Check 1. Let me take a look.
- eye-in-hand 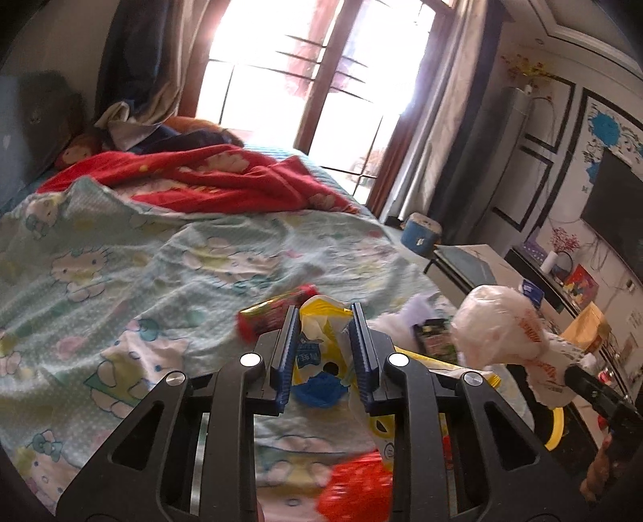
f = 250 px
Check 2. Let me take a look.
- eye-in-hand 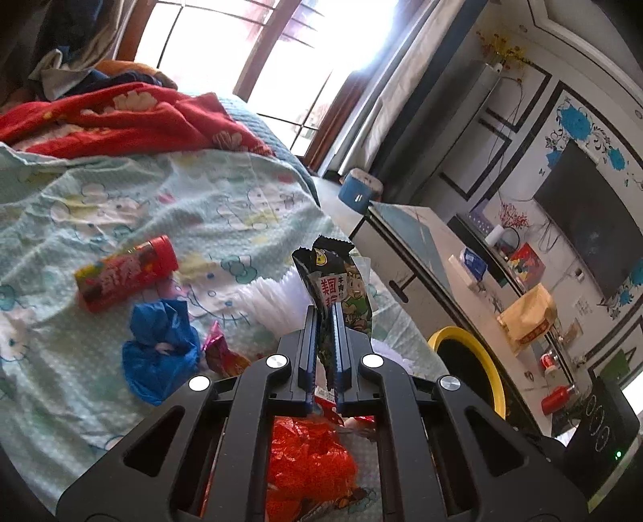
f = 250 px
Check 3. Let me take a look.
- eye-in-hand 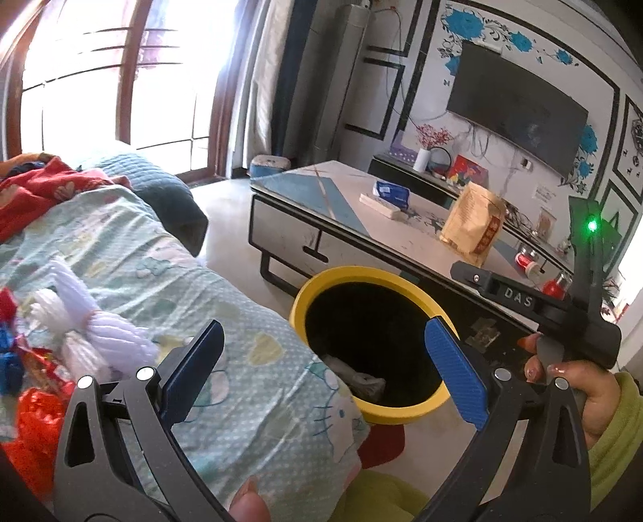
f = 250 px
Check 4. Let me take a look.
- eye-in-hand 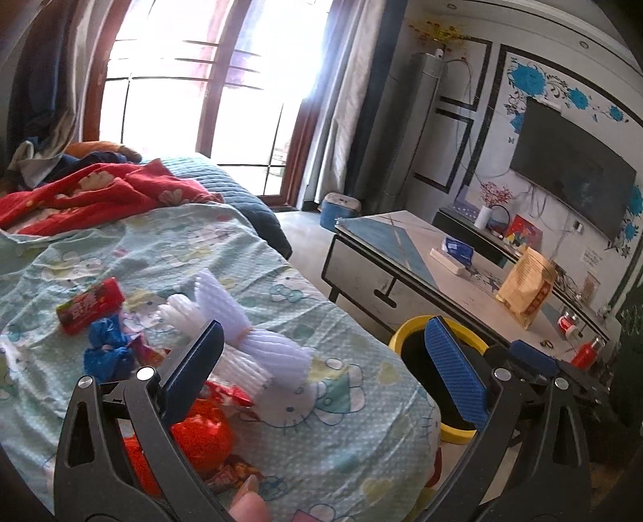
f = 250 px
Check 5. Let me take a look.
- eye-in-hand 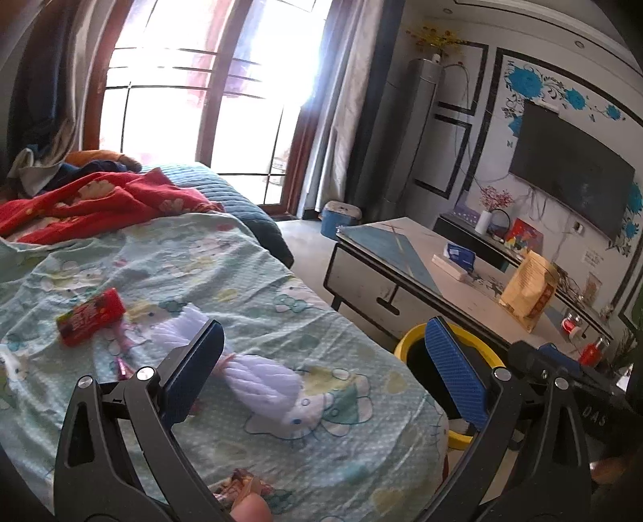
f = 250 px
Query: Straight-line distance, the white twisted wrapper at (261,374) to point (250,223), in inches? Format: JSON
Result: {"estimate_in": 25.3}
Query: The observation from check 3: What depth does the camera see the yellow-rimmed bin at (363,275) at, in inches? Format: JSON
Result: {"estimate_in": 16.7}
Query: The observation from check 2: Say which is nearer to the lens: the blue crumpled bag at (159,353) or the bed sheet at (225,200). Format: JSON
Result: {"estimate": "blue crumpled bag"}
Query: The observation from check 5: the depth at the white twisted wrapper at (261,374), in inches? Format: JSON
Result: {"estimate_in": 7.3}
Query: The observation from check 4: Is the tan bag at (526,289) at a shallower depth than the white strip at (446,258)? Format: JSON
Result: {"estimate": true}
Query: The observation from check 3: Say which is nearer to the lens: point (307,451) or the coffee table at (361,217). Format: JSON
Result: {"estimate": "point (307,451)"}
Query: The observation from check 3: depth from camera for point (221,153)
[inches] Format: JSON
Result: {"estimate_in": 71.5}
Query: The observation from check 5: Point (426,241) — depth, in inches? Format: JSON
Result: {"estimate_in": 45.3}
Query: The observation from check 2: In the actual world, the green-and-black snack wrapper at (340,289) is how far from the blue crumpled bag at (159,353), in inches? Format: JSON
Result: {"estimate_in": 4.9}
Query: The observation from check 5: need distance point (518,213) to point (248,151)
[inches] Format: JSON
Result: {"estimate_in": 91.0}
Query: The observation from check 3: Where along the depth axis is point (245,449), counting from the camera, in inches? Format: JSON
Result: {"estimate_in": 5.0}
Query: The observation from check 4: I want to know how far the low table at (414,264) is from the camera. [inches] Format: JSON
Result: {"estimate_in": 33.2}
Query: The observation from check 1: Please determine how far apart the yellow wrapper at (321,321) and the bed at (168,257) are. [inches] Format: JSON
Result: {"estimate_in": 9.6}
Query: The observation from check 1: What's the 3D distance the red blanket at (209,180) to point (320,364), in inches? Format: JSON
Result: {"estimate_in": 16.5}
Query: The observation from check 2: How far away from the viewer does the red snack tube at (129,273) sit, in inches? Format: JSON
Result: {"estimate_in": 5.8}
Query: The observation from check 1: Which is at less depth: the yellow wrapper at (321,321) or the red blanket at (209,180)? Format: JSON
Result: {"estimate": "yellow wrapper"}
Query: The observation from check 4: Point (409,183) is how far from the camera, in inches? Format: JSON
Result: {"estimate_in": 88.6}
